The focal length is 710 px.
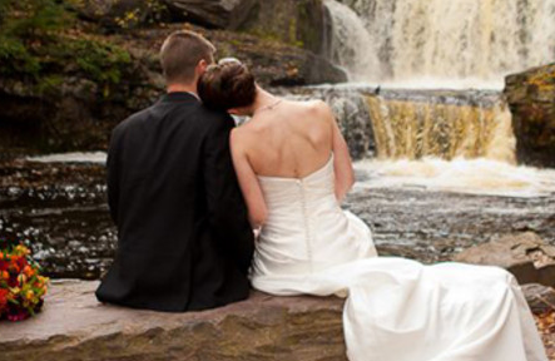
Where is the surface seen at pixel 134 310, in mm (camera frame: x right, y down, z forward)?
(-722, 655, 3707)

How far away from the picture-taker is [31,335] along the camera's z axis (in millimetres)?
3443

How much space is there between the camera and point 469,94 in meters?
16.4

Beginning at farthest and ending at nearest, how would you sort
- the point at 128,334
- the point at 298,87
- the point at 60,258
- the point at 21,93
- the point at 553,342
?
1. the point at 298,87
2. the point at 21,93
3. the point at 60,258
4. the point at 553,342
5. the point at 128,334

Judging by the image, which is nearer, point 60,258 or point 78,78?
point 60,258

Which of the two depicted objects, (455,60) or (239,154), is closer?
(239,154)

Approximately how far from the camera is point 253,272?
13.1 feet

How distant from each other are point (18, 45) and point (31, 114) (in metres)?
1.65

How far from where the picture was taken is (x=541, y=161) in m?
14.6

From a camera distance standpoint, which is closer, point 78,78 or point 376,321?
point 376,321

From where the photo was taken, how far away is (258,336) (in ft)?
11.8

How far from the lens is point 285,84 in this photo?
19.1 meters

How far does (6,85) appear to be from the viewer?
51.0ft

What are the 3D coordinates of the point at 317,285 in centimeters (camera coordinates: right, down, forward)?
(21, 54, 372)

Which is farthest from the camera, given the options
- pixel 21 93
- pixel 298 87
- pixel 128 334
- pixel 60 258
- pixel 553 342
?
pixel 298 87

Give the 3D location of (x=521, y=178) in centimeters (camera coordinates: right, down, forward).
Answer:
(480, -3, 1363)

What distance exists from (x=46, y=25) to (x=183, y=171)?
13.7 m

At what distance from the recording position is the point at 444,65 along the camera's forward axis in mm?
21836

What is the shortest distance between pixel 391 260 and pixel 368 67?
20.1 m

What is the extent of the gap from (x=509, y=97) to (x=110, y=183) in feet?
41.2

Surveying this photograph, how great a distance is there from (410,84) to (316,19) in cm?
372

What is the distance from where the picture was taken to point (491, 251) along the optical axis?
289 inches

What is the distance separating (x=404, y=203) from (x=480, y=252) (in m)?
4.41
